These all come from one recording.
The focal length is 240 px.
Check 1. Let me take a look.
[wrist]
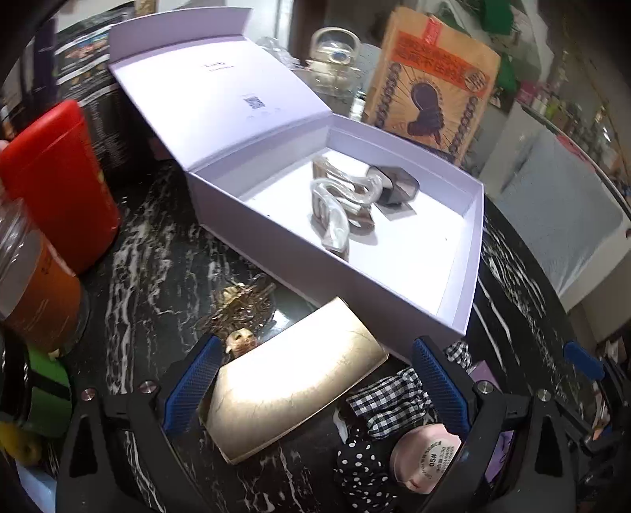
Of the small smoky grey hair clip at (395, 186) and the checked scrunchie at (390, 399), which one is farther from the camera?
Between the checked scrunchie at (390, 399) and the small smoky grey hair clip at (395, 186), the object deeper in the scene is the small smoky grey hair clip.

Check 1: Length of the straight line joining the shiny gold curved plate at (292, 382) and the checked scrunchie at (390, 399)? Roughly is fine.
The Euclidean distance from the shiny gold curved plate at (292, 382) to the checked scrunchie at (390, 399) measures 58 millimetres.

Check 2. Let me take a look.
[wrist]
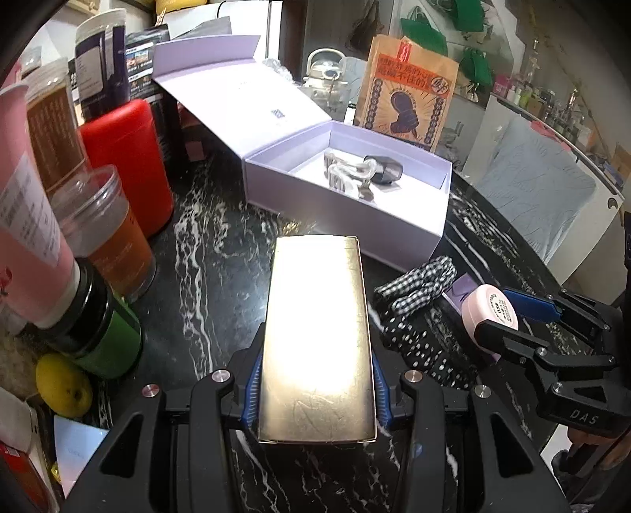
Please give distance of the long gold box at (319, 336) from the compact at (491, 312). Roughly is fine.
The long gold box at (319, 336) and the compact at (491, 312) sit about 116 millimetres from each other.

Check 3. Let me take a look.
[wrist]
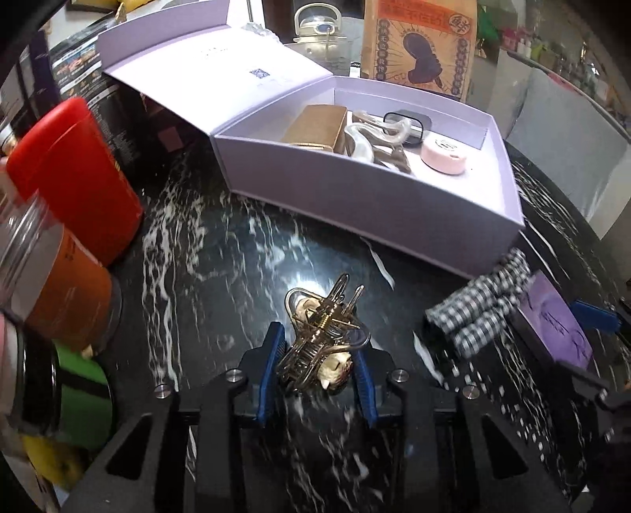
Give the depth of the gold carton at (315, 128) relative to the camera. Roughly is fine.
The gold carton at (315, 128) is at a depth of 182 millimetres.

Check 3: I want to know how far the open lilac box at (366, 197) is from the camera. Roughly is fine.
As far as I can tell, the open lilac box at (366, 197) is 138 millimetres from the camera.

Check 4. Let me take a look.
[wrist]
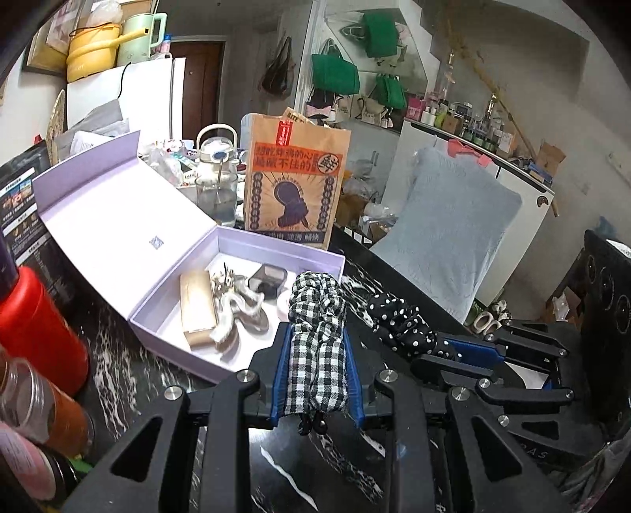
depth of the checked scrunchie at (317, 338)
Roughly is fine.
The range from the camera to the checked scrunchie at (317, 338) is 108 millimetres.

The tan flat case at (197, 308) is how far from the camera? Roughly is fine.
The estimated depth of the tan flat case at (197, 308) from the camera is 265 millimetres.

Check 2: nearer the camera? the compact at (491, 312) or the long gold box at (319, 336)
Between the compact at (491, 312) and the long gold box at (319, 336), the lens is nearest to the long gold box.

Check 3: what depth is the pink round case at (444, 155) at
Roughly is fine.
In camera coordinates, the pink round case at (444, 155) has a depth of 186 millimetres.

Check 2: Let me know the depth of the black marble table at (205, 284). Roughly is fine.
The camera depth at the black marble table at (205, 284) is 204 millimetres.

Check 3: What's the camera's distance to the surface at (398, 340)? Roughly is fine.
From where the picture was taken, the surface at (398, 340) is about 124 millimetres away.

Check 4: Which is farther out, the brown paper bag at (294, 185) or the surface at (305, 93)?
Of the brown paper bag at (294, 185) and the surface at (305, 93), the one sitting further away is the surface at (305, 93).

